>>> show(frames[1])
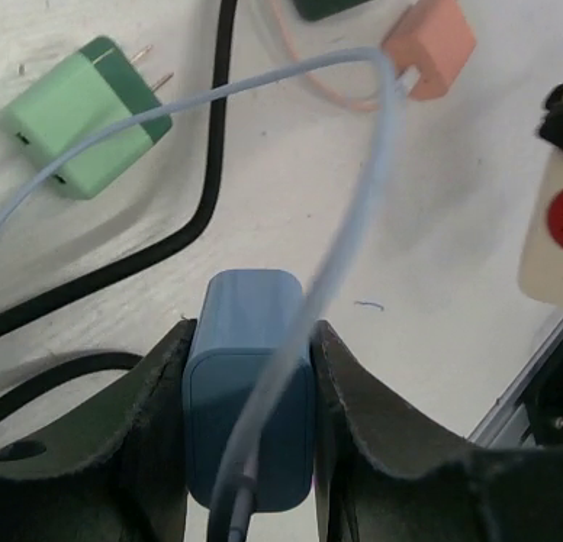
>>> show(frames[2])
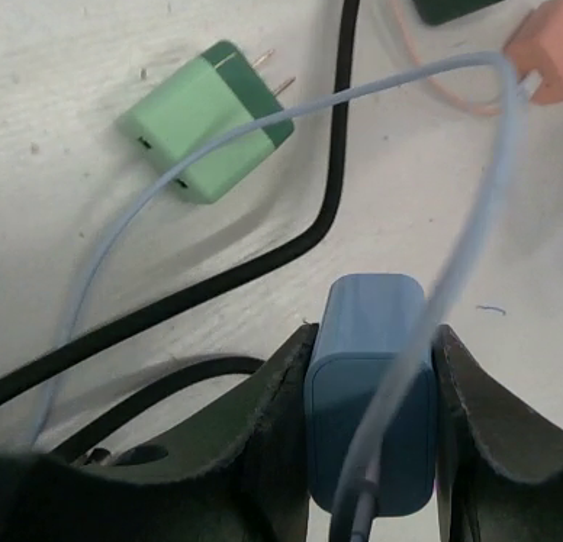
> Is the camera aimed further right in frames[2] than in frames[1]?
No
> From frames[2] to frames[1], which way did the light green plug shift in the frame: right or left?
Left
